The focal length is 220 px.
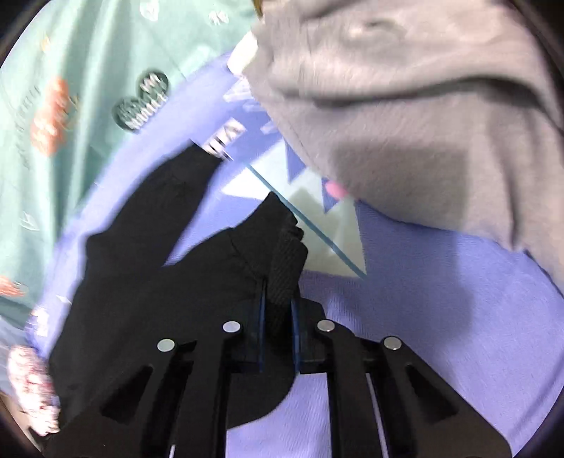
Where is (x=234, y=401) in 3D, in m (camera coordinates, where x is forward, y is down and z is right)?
(0.103, 0.109, -0.028)

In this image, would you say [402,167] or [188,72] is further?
[188,72]

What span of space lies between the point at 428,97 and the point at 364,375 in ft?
0.45

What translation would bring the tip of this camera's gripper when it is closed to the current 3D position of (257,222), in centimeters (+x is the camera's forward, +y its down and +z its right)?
(3.5, -4.2, -1.7)

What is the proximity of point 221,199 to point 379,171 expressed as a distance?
0.537 ft

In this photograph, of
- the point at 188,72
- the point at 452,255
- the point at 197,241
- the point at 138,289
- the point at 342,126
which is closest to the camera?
the point at 452,255

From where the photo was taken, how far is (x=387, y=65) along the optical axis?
0.294 ft

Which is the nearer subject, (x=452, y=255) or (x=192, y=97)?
(x=452, y=255)

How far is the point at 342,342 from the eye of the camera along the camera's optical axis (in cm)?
6.5

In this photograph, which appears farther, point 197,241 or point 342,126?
point 197,241

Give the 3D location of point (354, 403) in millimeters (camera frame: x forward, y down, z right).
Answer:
(40, 45, 19)

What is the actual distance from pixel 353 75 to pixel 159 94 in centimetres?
42.9

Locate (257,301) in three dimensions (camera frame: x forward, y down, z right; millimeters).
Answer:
(91, 31, -9)

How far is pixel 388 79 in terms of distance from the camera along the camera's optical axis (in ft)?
0.30

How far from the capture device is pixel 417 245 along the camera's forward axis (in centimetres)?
13.3

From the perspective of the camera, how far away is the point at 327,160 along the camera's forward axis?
0.17 meters

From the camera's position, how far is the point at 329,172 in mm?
173

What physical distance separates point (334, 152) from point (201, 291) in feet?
0.49

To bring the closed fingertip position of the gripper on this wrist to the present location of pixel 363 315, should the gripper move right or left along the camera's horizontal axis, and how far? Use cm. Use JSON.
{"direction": "right", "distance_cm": 5.6}

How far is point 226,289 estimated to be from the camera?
5.71 inches

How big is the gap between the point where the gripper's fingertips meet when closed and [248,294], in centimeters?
2.3

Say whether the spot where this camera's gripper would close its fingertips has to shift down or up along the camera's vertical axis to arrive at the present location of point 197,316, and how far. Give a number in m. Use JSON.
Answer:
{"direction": "down", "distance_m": 0.026}

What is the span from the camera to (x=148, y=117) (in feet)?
1.19

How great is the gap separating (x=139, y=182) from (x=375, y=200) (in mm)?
319

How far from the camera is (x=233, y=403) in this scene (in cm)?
10.3

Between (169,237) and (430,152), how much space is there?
235mm

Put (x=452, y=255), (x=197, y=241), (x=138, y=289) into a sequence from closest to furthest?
(x=452, y=255)
(x=138, y=289)
(x=197, y=241)
